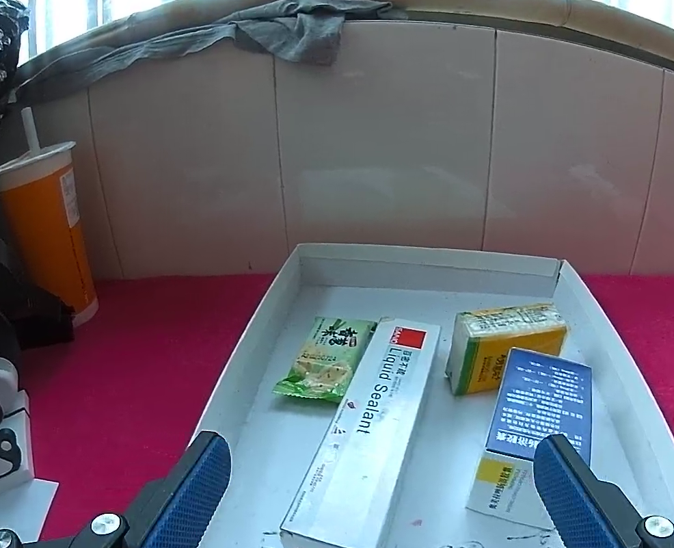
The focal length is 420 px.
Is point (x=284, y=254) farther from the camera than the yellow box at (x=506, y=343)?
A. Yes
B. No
A

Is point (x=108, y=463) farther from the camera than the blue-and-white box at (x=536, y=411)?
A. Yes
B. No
A

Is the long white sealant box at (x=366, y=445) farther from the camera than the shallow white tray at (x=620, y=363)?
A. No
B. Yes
A

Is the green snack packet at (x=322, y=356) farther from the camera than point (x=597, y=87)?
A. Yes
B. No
B

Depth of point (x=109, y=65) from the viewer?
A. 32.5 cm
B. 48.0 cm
A

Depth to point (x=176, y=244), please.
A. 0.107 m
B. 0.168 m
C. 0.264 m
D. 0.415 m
D

